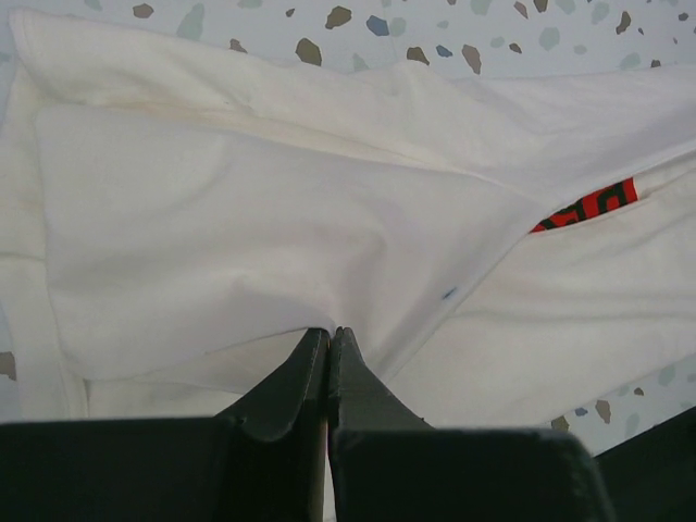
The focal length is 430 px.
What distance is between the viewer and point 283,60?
0.243 metres

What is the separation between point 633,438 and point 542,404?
0.098 m

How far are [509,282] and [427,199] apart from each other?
0.083 meters

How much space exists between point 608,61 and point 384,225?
8.93 inches

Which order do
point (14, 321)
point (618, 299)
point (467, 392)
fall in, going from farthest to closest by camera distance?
1. point (618, 299)
2. point (467, 392)
3. point (14, 321)

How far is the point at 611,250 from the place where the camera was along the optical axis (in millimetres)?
311

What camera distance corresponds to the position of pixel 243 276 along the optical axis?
224 millimetres

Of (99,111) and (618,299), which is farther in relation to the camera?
(618,299)

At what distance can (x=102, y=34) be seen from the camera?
7.96 inches

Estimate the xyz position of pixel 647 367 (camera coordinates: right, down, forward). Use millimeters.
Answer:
(223, 78, 320)

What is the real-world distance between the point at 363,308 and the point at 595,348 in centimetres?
18.5

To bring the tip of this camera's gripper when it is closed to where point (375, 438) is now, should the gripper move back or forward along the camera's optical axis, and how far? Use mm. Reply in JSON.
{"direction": "back", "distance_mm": 115}

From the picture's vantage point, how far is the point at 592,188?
0.942 feet

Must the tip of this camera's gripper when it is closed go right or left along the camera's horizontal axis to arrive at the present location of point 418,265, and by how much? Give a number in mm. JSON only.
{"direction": "right", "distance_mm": 46}

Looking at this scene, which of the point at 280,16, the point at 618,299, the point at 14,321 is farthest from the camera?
the point at 618,299

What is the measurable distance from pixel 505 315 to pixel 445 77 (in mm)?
161

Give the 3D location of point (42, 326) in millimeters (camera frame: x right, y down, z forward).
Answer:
(-159, 32, 213)

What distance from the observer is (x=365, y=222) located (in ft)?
0.797

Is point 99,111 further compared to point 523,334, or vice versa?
point 523,334

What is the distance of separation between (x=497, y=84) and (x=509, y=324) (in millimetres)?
162

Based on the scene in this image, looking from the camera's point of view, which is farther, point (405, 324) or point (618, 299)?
point (618, 299)

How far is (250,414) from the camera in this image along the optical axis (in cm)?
7.5

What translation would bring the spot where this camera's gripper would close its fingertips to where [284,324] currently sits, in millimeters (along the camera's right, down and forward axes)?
(-30, 8, 80)

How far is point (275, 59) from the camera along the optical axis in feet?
0.789

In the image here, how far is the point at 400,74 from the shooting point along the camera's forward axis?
26.0cm

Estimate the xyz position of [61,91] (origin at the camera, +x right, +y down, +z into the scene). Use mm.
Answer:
(-146, -86, 208)

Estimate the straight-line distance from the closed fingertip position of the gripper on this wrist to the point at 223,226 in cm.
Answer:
10.7
